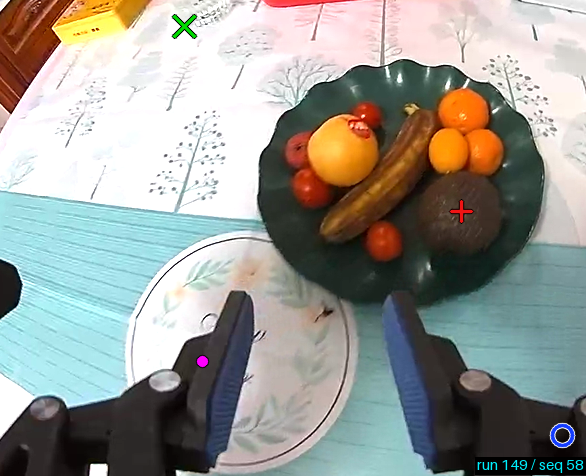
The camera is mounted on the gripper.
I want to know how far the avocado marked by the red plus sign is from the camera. 26.1 centimetres
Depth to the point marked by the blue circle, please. 6.4 centimetres
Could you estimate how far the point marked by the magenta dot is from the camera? 9.0 centimetres
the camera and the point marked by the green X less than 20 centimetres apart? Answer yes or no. no
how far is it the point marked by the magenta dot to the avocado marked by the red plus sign 22.1 centimetres
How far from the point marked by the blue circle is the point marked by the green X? 63.8 centimetres
